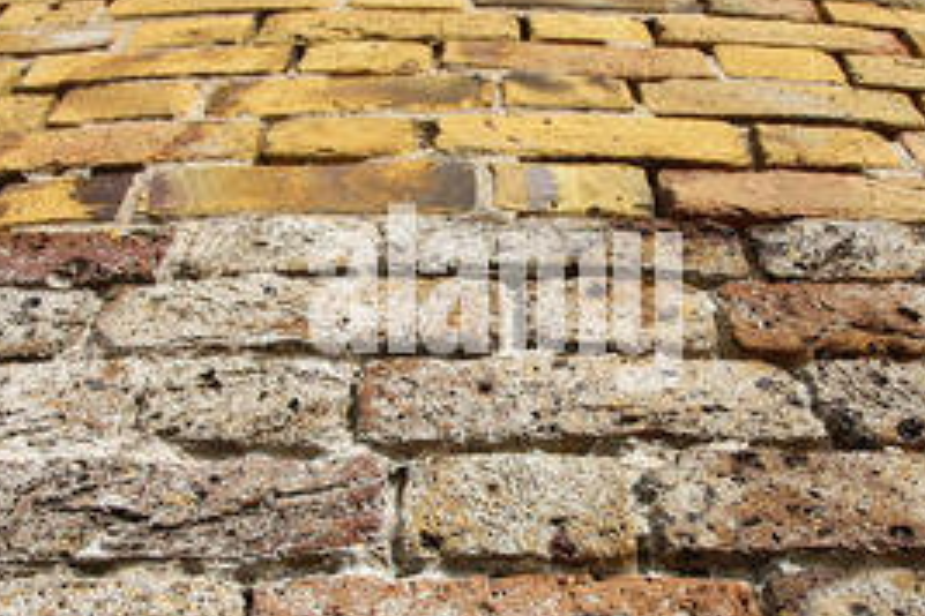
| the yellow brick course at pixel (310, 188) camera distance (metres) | 0.68 |
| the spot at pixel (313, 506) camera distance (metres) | 0.53 |
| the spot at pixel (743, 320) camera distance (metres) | 0.62 |
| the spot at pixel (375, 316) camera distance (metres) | 0.61 |
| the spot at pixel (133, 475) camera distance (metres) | 0.54 |
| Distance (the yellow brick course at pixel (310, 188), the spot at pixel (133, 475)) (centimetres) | 22 |
